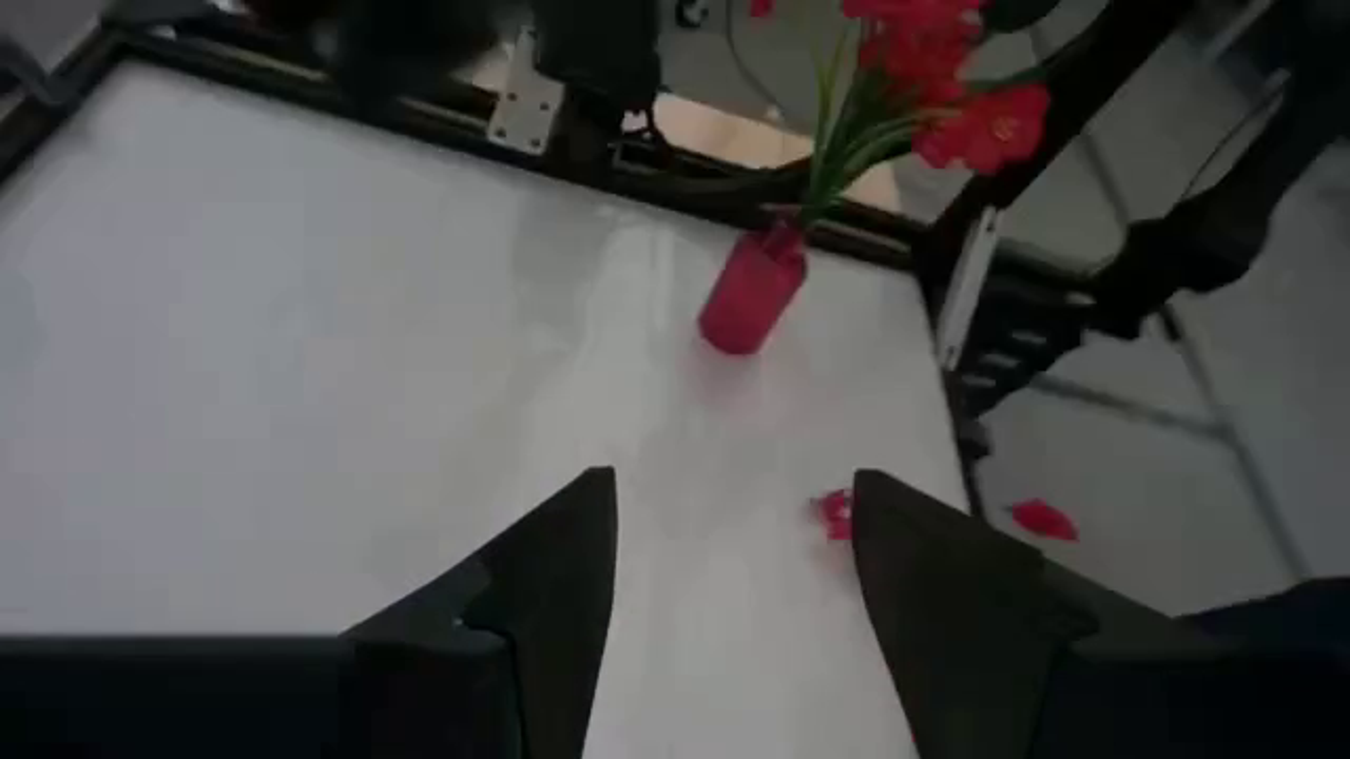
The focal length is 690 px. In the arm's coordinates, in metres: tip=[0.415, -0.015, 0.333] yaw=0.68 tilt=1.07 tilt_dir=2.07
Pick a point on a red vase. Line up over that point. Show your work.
Red vase: at (762, 277)
Where the gripper would land: below the image
Offset right in the image ≈ 0.124 m
Offset up in the image ≈ 0.329 m
Image right, in the arm's axes = (cos(yaw), sin(yaw)) = (cos(0.68), sin(0.68)) = (0.778, 0.629)
Image up, in the arm's axes = (-sin(yaw), cos(yaw)) = (-0.629, 0.778)
Move = offset right * image right + offset up * image up = 0.124 * (0.778, 0.629) + 0.329 * (-0.629, 0.778) = (-0.110, 0.334) m
Target = tip + move = (0.415, -0.015) + (-0.110, 0.334) = (0.305, 0.319) m
Length of the move = sqrt((-0.110)^2 + 0.334^2) = 0.352 m
Lined up before moving (within 0.02 m)? 0.352 >= 0.02, so no
